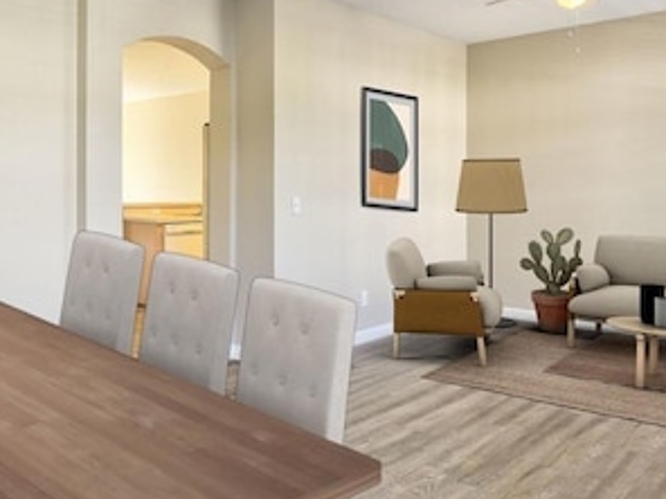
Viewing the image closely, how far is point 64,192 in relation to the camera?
12.6 ft

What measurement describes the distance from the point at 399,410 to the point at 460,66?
4.07 meters

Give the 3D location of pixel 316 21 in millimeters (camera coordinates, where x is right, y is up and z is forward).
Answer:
(-133, 1703, 4925)

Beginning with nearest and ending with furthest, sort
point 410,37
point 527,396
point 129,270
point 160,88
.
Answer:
point 129,270, point 527,396, point 410,37, point 160,88

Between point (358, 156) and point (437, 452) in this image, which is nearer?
point (437, 452)

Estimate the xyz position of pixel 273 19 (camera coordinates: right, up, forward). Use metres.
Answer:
(-0.42, 1.61, 4.55)

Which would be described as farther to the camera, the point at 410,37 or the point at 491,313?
the point at 410,37

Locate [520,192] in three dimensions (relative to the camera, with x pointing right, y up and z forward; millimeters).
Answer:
(1397, 466, 5510)

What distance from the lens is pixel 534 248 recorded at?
6.12 m

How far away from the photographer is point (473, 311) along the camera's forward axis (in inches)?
195

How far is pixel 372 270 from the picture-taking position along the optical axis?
18.6ft

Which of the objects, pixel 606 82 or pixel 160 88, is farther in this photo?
pixel 160 88

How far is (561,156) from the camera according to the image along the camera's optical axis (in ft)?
21.7

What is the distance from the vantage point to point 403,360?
199 inches

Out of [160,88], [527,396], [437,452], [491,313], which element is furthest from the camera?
[160,88]

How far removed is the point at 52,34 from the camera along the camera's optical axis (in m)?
3.68

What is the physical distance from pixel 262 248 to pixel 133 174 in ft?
17.4

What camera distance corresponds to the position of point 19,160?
3.59m

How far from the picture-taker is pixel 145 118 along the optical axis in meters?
9.18

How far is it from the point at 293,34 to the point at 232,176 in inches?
43.7

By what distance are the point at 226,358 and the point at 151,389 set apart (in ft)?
1.65

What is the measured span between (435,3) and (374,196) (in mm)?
1582

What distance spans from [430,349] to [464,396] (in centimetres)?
115
